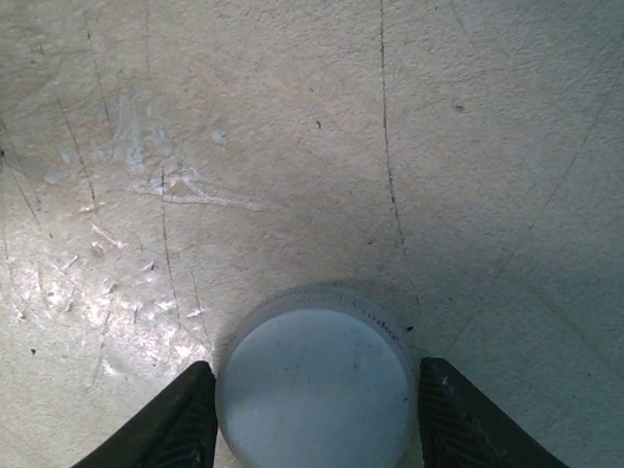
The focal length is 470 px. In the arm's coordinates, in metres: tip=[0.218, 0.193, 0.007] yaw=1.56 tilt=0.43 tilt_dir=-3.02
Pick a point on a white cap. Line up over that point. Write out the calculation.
White cap: pixel (314, 407)
Spot straight below the gripper: (319, 384)
Offset right in the image ~ 0.000 m
Offset up in the image ~ 0.000 m
Image right, in the arm's axes = (cos(yaw), sin(yaw)) = (cos(1.56), sin(1.56)) = (0.011, 1.000)
Image up, in the arm's axes = (-sin(yaw), cos(yaw)) = (-1.000, 0.011)
Move = offset right * image right + offset up * image up = 0.000 * (0.011, 1.000) + 0.000 * (-1.000, 0.011) = (0.000, 0.000) m
Target = tip + move = (0.218, 0.193) + (0.000, 0.000) = (0.218, 0.193) m
Length of the move = sqrt(0.000**2 + 0.000**2) = 0.000 m
Lined up to begin with (within 0.02 m)? 0.000 < 0.02, so yes
